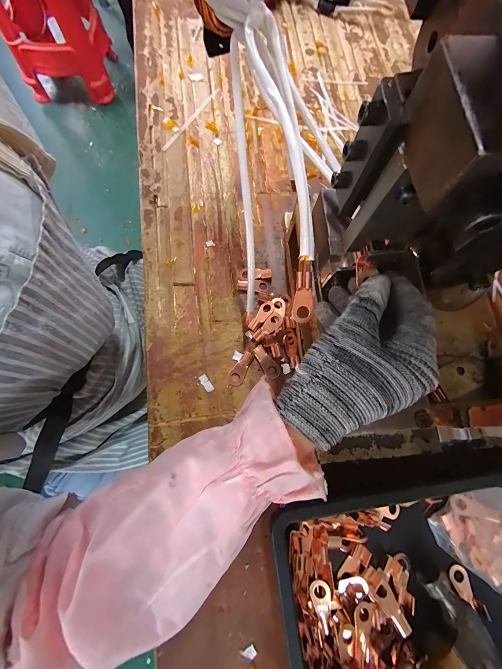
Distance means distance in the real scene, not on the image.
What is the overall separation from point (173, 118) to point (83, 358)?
37.6 cm

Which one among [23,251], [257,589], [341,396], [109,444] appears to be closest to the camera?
[341,396]

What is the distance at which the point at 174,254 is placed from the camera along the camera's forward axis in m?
0.342

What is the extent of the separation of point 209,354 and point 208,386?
38mm

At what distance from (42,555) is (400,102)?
316 mm

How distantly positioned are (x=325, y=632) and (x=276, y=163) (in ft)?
1.781

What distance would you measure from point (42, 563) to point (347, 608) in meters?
0.259

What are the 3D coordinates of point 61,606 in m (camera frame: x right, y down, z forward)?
(-0.100, 0.144, 0.139)

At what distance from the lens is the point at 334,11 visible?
1.530ft

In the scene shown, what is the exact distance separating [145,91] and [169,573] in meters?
0.580

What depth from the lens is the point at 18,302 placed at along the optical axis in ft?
0.601

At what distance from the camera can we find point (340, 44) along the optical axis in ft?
1.517

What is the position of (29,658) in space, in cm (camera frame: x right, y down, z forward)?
(-11.2, 16.5, 13.4)

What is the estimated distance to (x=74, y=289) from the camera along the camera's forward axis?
24.3 cm

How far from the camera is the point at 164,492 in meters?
0.155

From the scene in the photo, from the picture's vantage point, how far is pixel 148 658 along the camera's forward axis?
762 mm

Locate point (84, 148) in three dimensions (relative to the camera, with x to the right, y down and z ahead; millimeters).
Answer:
(-733, -815, 1155)

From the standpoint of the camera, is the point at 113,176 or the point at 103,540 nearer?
the point at 103,540

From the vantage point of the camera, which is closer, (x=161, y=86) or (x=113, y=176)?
(x=161, y=86)

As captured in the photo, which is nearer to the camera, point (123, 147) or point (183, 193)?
point (183, 193)

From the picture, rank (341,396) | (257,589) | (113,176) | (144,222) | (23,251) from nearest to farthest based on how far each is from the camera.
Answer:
(341,396) < (23,251) < (257,589) < (144,222) < (113,176)

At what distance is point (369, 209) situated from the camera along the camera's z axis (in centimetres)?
15.9

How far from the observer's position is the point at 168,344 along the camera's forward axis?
314mm
